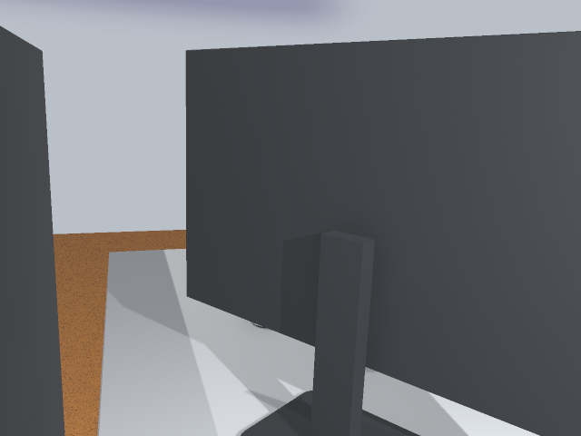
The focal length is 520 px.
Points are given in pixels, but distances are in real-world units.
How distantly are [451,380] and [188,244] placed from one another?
0.420 meters

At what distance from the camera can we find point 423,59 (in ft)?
1.678

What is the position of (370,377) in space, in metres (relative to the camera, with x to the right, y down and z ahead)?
(0.128, 0.254, 0.835)

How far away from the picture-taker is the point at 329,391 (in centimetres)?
61.3

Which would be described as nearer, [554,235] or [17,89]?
[554,235]

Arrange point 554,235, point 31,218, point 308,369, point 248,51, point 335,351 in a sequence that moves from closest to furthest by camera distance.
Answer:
point 554,235 → point 335,351 → point 248,51 → point 308,369 → point 31,218

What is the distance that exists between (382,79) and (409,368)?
0.311 m

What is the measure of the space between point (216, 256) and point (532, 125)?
45.0cm

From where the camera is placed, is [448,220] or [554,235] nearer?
[554,235]

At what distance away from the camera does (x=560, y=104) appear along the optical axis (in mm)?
441

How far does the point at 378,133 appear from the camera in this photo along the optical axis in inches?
21.82

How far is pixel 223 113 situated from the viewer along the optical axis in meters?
0.696

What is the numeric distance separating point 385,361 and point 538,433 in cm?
16.5

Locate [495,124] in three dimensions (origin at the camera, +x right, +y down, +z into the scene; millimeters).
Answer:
(187, -85, 477)

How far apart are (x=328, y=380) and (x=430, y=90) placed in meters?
0.343

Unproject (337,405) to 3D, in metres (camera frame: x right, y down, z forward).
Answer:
(0.054, 0.218, 0.608)

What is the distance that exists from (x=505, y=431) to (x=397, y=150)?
17.11 inches

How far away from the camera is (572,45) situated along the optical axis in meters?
0.430

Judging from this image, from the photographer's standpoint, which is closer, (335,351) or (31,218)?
(335,351)

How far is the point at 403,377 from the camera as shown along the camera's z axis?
0.577 m

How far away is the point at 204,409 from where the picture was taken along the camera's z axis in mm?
731

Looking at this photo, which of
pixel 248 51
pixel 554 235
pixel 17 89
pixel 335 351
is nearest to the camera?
pixel 554 235

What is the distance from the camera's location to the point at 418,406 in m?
0.759
